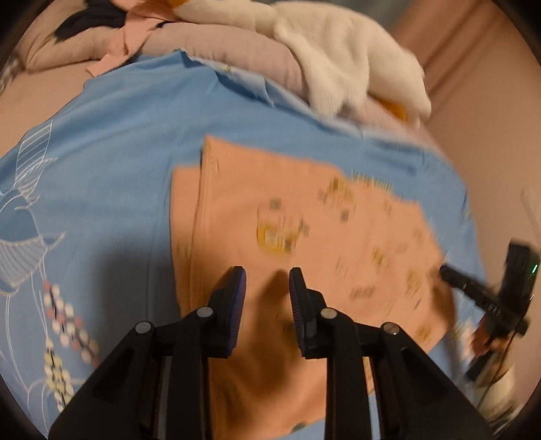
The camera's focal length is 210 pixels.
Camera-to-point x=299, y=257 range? 0.152 m from the camera.
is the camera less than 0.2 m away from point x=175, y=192 yes
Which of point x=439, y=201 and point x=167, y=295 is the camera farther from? Point x=439, y=201 is more distant.
